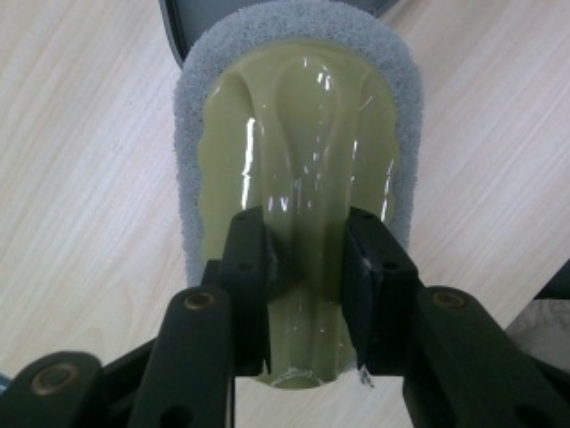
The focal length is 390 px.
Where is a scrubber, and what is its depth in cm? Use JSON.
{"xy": [298, 107], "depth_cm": 9.2}
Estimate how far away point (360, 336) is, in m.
0.083
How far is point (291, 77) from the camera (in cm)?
9.1
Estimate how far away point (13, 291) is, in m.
0.267
